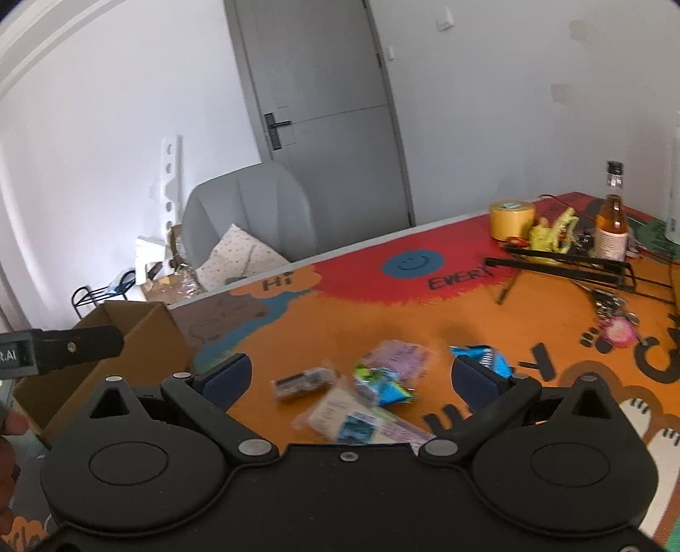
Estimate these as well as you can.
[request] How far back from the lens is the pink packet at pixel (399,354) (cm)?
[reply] 26.8
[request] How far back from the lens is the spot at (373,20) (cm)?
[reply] 147.2
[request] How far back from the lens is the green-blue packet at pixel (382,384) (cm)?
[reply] 23.8
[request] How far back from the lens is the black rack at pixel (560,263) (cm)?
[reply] 37.0
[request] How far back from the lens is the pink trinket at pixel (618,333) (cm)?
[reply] 23.3
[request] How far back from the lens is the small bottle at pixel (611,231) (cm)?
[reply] 31.8
